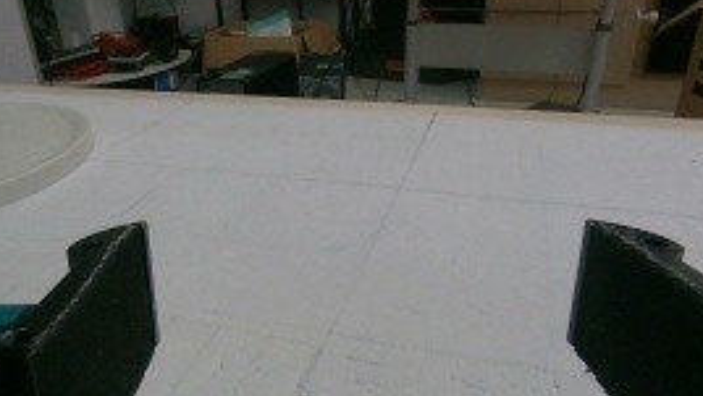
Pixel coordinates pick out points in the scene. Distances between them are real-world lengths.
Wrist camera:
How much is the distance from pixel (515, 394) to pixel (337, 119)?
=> 273 millimeters
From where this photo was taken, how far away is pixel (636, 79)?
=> 2187 millimeters
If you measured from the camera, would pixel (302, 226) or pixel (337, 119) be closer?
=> pixel (302, 226)
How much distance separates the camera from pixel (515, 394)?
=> 176 millimeters
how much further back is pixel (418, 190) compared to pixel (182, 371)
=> 124 millimeters
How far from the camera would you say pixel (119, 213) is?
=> 288 millimeters
